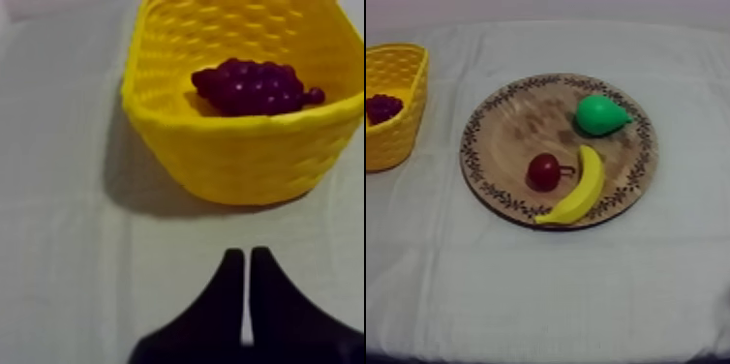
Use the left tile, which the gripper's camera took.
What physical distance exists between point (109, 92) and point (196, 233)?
8.63 inches

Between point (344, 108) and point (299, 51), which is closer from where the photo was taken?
point (344, 108)

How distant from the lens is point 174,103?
0.394 meters

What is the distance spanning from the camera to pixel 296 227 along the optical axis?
0.297 meters

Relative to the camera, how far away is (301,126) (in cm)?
22.3

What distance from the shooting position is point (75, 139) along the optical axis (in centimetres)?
39.5

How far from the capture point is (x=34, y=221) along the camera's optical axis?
339mm

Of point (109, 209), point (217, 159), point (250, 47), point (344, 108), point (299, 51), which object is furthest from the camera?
point (250, 47)

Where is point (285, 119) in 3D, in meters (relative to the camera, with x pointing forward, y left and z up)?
(0.218, -0.062, 0.038)

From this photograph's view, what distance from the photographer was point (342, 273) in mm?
267

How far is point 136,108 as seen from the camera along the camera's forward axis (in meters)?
0.245

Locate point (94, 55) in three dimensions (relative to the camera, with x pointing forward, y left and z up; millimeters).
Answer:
(492, 126, 174)

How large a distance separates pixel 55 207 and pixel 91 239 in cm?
5.6

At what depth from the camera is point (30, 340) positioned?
26.9 cm

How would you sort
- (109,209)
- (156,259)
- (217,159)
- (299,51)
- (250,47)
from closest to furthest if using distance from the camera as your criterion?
(217,159)
(156,259)
(109,209)
(299,51)
(250,47)

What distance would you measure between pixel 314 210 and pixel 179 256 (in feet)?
0.393

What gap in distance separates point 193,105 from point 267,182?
6.30 inches

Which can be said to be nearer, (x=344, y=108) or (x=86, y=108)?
(x=344, y=108)

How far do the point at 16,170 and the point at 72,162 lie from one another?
7.0 cm

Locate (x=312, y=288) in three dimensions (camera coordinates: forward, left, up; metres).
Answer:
(0.265, -0.098, -0.081)

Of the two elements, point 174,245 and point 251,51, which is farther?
point 251,51

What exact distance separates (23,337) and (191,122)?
219 mm

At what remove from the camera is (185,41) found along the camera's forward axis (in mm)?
405
